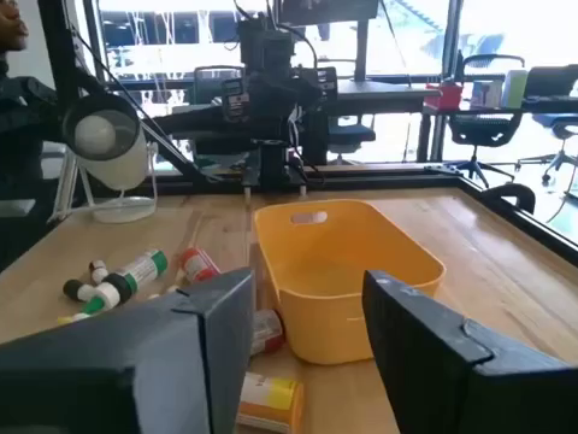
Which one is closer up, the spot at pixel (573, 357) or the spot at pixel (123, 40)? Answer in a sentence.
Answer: Between the spot at pixel (573, 357) and the spot at pixel (123, 40), the lens is nearest to the spot at pixel (573, 357).
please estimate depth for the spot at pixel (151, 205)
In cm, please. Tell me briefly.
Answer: The depth of the spot at pixel (151, 205) is 67.2 cm.
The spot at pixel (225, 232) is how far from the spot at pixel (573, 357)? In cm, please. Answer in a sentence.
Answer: The spot at pixel (573, 357) and the spot at pixel (225, 232) sit about 43.9 cm from each other.
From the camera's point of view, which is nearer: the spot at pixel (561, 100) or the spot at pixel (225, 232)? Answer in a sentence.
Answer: Comparing the spot at pixel (561, 100) with the spot at pixel (225, 232), the nearer to the camera is the spot at pixel (225, 232).
